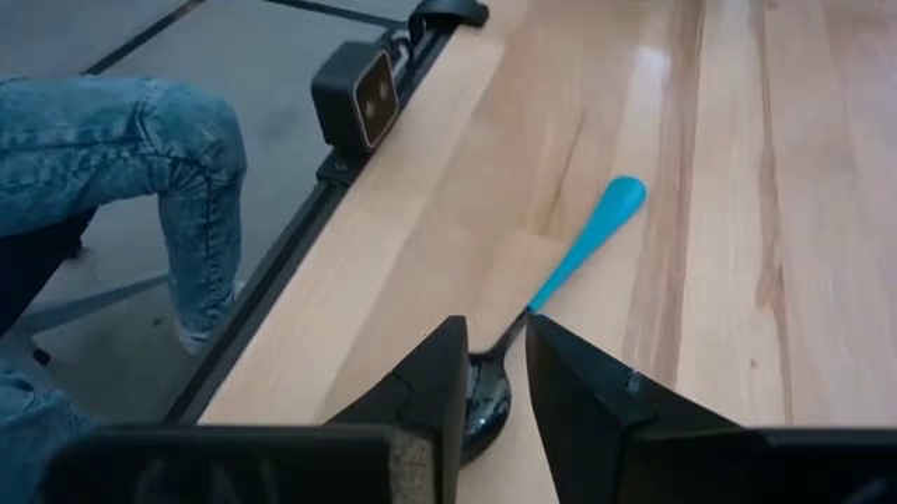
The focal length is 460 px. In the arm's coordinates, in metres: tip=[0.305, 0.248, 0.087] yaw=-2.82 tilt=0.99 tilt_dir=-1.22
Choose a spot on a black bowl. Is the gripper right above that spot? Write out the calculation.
Black bowl: pixel (488, 399)
Where the gripper would land: (488, 419)
Gap right in the image ≈ 0.001 m
Gap up in the image ≈ 0.008 m
Image right, in the arm's axes = (cos(yaw), sin(yaw)) = (cos(-2.82), sin(-2.82)) = (-0.949, -0.316)
Image up, in the arm's axes = (-sin(yaw), cos(yaw)) = (0.316, -0.949)
Move = gap right × image right + gap up × image up = 0.001 × (-0.949, -0.316) + 0.008 × (0.316, -0.949) = (0.002, -0.008) m
Target = tip + move = (0.305, 0.248) + (0.002, -0.008) = (0.307, 0.240) m
Distance to move = √(0.002² + (-0.008)²) = 0.008 m
Lined up (within 0.02 m)? 0.008 < 0.02, so yes
